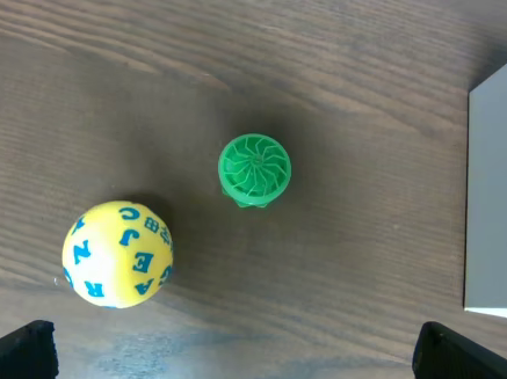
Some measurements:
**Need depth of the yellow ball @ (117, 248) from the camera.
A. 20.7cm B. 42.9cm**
A

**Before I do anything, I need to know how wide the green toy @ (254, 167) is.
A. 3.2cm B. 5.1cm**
B

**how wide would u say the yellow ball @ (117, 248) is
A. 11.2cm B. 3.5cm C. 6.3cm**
C

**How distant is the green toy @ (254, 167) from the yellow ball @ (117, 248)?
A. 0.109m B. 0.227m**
A

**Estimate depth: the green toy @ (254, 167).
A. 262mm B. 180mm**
A

